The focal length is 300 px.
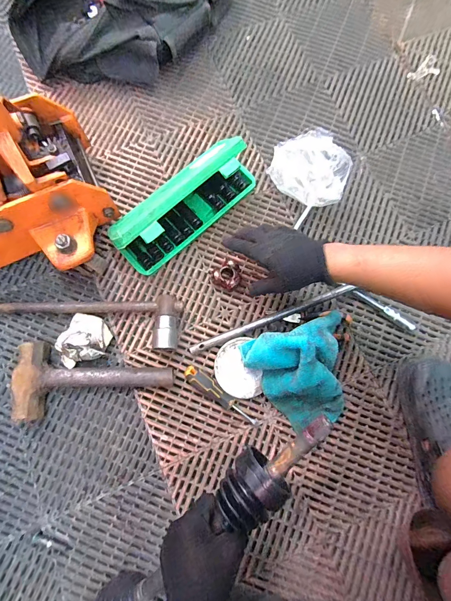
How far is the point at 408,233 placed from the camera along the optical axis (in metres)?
0.60

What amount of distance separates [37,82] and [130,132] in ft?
0.81

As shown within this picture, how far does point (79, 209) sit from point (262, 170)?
363 mm

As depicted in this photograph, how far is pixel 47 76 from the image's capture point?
63.9cm

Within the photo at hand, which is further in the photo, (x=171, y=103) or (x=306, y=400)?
(x=171, y=103)

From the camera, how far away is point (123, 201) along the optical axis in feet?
1.98

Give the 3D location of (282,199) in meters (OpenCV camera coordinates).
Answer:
(0.117, -0.205, 0.613)

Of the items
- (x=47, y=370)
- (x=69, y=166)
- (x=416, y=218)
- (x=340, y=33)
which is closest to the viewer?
(x=69, y=166)

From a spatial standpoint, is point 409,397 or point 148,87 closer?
point 409,397

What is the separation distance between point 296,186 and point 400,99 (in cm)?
34.0

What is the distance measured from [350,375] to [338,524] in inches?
9.42

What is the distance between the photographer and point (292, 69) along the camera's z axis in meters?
0.67

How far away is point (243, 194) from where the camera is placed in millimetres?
588

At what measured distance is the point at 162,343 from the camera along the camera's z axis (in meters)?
0.51

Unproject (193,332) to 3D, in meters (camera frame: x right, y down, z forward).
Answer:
(-0.059, 0.059, 0.555)

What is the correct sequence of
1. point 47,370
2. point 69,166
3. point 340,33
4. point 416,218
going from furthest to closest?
point 340,33
point 416,218
point 47,370
point 69,166

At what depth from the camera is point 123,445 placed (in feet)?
1.67

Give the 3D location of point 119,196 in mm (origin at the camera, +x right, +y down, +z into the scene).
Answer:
(-213, -209, 605)

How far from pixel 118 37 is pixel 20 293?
522mm

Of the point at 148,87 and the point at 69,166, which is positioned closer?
the point at 69,166

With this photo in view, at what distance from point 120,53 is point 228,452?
0.78 metres

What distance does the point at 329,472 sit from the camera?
50.6cm

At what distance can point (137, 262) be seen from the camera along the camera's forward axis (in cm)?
55.2
